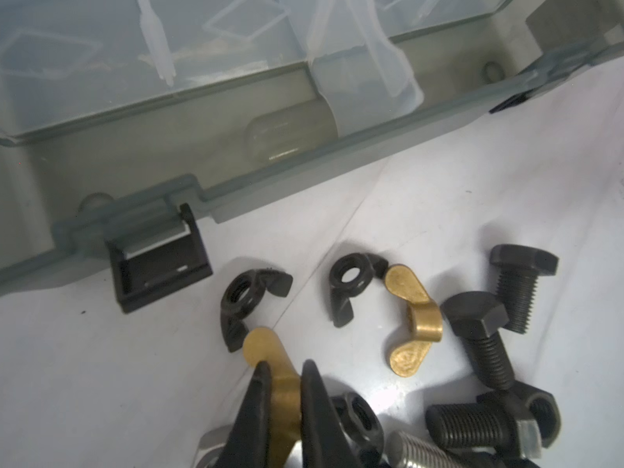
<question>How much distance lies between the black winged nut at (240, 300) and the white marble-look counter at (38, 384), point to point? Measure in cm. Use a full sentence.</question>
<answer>Measured point to point, the black winged nut at (240, 300) and the white marble-look counter at (38, 384) are 8.5 cm apart.</answer>
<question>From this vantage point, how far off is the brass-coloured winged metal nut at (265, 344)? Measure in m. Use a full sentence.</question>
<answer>Along the camera's viewing axis, the brass-coloured winged metal nut at (265, 344) is 0.098 m out.</answer>
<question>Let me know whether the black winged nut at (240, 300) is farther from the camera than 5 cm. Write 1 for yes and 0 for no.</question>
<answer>1</answer>
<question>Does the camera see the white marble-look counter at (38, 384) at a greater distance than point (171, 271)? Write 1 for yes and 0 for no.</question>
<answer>1</answer>
